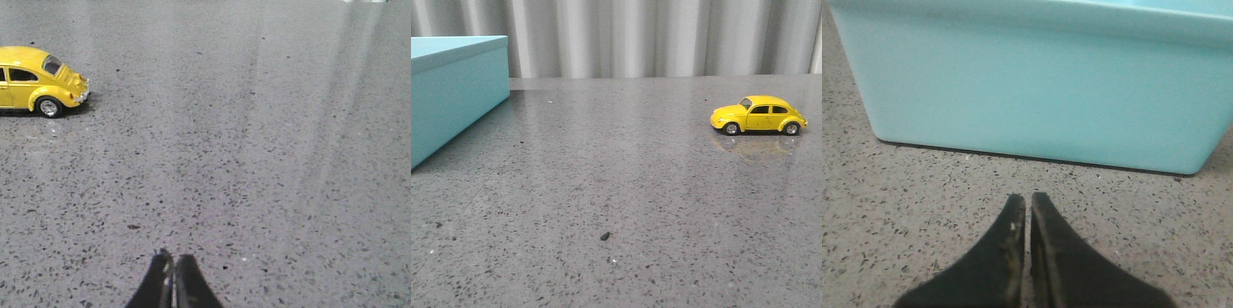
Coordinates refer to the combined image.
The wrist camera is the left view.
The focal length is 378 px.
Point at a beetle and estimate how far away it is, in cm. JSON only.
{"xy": [10, 81], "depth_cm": 27.0}
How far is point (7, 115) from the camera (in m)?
0.286
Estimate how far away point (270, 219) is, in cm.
19.7
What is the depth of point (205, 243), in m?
0.183
